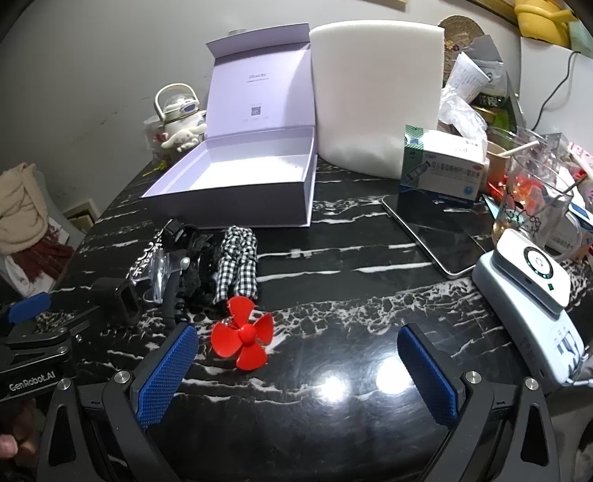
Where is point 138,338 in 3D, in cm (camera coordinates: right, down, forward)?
(-15.2, 9.2, 18.3)

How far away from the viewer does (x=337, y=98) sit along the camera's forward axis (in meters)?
0.338

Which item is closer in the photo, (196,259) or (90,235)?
(196,259)

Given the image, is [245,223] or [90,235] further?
[90,235]

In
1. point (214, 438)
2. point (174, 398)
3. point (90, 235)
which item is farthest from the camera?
point (90, 235)

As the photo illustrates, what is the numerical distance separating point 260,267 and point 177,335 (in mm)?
151

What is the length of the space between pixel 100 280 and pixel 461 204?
1.491 ft

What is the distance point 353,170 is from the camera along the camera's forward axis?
38.0cm

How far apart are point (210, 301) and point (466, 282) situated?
0.799 ft

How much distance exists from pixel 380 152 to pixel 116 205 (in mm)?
523

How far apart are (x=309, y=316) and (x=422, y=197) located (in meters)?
0.225

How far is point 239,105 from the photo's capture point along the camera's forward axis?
0.423 meters

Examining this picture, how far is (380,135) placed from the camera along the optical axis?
324 mm

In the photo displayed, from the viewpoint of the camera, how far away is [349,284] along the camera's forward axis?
0.698 ft

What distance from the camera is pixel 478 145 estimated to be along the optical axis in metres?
0.244

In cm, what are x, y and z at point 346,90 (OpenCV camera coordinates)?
(7.6, -23.2, 31.7)

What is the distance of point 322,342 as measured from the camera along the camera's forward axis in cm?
17.3

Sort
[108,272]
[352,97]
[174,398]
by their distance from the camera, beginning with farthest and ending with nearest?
[352,97] → [108,272] → [174,398]

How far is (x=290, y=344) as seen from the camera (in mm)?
174

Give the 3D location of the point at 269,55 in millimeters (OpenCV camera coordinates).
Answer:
(-58, -399, 407)

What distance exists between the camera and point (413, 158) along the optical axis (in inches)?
11.08

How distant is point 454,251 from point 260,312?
20.7 cm
